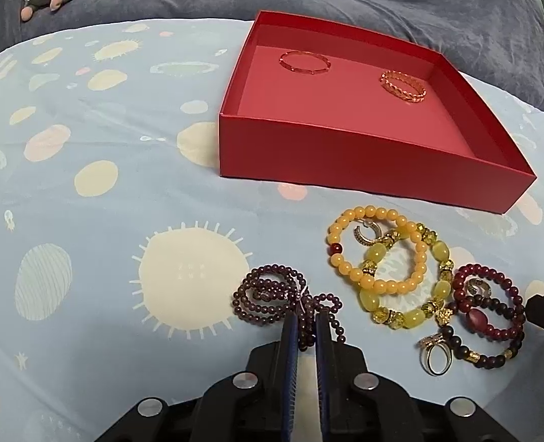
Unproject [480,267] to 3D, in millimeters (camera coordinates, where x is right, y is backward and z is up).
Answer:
(144, -180, -31)

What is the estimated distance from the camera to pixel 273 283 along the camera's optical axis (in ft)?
0.52

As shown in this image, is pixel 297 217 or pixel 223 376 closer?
pixel 223 376

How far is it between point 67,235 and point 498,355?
280mm

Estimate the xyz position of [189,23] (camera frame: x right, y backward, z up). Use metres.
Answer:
(-0.133, -0.395, 0.302)

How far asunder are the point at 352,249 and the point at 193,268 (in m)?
0.09

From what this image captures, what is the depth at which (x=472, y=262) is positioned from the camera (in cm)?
18.7

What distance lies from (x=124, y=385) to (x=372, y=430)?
4.55 inches

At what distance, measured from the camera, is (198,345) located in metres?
0.14

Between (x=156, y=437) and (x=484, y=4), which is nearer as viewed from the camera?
(x=156, y=437)

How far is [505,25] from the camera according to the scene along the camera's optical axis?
81.9cm

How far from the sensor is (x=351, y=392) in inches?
2.85

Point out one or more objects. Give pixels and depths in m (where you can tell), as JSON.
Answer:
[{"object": "open red box", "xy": [356, 164], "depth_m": 0.190}, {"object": "yellow-green stone bracelet", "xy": [442, 290]}, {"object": "yellow bead bracelet", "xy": [341, 260]}, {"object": "purple bead bracelet", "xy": [275, 290]}]

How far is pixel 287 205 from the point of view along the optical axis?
197 millimetres

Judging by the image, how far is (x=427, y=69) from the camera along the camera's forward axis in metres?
0.35

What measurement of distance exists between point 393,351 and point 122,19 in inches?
38.95

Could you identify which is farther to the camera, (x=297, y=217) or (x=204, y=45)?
(x=204, y=45)

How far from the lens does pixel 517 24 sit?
0.81m
